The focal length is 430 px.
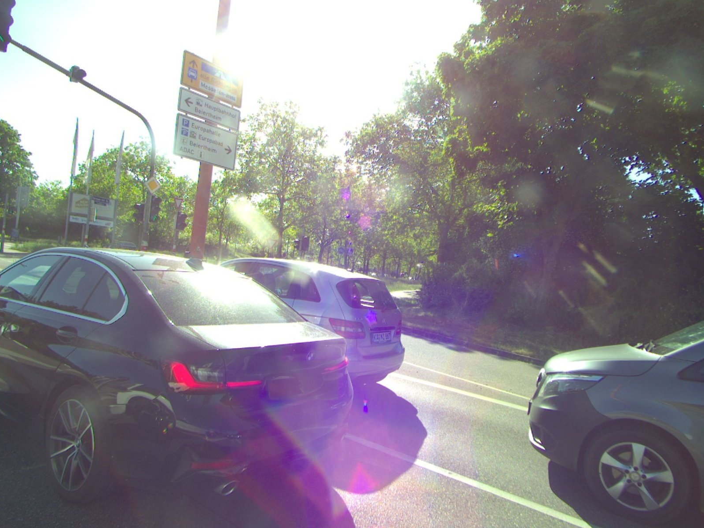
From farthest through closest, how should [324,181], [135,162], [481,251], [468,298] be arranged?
1. [135,162]
2. [324,181]
3. [481,251]
4. [468,298]

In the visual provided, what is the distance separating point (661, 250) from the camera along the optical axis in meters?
14.7

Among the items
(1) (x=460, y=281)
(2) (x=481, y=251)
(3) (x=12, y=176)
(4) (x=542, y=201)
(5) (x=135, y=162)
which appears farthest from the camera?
(3) (x=12, y=176)

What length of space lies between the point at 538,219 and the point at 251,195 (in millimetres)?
24850

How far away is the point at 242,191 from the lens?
32854 mm

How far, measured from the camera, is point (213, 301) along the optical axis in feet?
9.43

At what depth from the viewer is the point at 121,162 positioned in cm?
3546

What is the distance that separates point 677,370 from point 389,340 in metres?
3.15

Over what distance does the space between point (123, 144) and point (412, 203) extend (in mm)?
24307

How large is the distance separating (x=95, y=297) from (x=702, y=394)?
4266 mm

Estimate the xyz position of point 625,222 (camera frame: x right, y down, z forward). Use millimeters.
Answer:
(9359, -1341, 14903)

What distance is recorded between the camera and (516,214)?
13.3m

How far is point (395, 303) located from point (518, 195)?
300 inches

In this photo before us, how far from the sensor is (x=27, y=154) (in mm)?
57349

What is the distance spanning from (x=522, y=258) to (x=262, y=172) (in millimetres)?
25245

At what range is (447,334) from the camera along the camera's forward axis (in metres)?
12.8

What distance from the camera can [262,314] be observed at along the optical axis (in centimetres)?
310

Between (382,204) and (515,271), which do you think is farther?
(382,204)

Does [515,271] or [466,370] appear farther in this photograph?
[515,271]

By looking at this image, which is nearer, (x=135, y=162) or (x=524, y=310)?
(x=524, y=310)

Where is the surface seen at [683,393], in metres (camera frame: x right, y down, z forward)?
(2.43, 0.91, 3.16)

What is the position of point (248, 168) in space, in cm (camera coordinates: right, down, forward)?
(-831, -739, 3510)

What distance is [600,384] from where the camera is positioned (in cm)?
341
